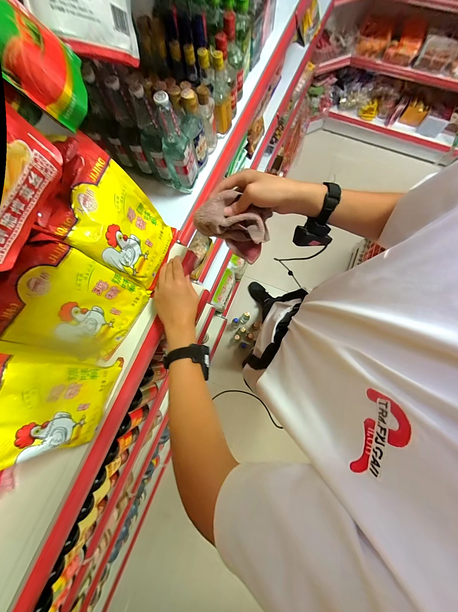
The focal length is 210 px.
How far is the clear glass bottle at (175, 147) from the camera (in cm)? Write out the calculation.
Edge pixels: (165, 91), (188, 192)
Physical size ≈ 22.2 cm
Size in the image = sqrt((188 - 165)^2 + (192 - 91)^2) = 104 px
Distance from the camera = focal length * physical size / size in the image = 210 * 22.2 / 104 = 44.8 cm
